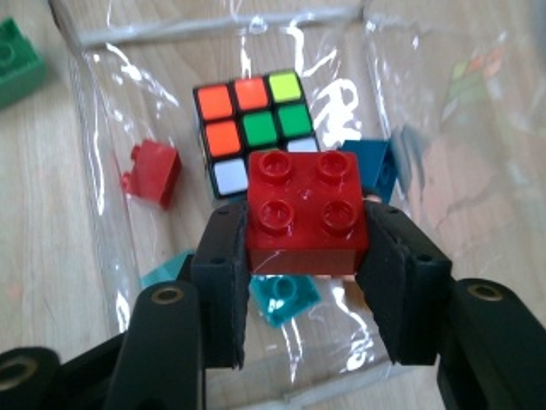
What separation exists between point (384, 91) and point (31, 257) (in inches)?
9.73

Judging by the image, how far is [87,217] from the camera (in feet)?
0.71

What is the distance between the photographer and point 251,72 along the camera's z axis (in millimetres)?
248

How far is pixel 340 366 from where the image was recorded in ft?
0.73

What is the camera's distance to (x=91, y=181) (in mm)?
219

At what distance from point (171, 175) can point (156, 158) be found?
12 mm

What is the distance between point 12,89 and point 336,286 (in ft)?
0.73

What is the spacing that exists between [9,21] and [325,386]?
276 mm

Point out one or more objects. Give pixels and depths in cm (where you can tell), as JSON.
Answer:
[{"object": "puzzle cube", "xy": [255, 128], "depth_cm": 18.0}, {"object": "red brick", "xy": [306, 210]}]

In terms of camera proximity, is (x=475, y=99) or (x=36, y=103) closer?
(x=36, y=103)

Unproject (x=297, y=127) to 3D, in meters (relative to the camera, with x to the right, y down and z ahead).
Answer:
(0.012, -0.038, 0.183)

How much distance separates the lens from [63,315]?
205 millimetres

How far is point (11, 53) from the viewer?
0.684 ft

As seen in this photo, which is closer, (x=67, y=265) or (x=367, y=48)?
(x=67, y=265)

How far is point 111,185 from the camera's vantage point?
0.22 metres

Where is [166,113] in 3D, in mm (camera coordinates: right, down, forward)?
(-67, -57, 234)

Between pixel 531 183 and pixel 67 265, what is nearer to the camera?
pixel 67 265

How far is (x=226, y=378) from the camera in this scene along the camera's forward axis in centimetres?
21.4
